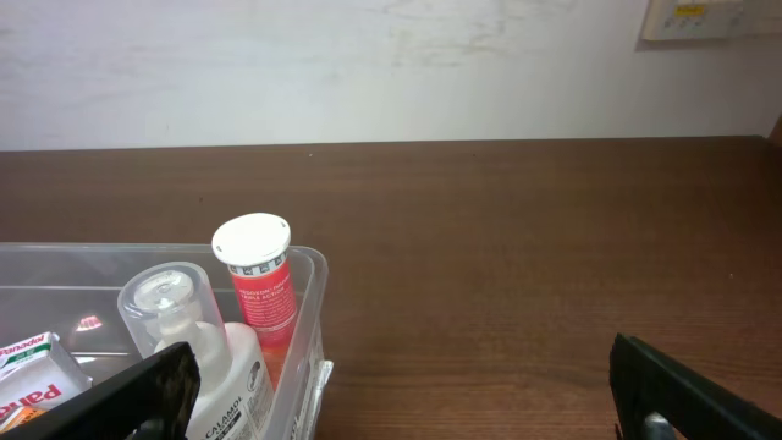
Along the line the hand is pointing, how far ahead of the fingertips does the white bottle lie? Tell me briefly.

7.1 centimeters from the fingertips.

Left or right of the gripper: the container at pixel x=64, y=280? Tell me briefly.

Left, that's it.

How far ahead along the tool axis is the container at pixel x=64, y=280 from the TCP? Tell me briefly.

Looks like 14.1 centimeters.

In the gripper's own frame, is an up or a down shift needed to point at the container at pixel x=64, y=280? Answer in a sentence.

Move down.

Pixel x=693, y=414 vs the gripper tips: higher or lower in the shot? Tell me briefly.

Pixel x=693, y=414 is lower in the shot.

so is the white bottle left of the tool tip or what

yes

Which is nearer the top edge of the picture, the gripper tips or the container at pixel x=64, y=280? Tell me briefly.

The container at pixel x=64, y=280 is closer to the top edge than the gripper tips.

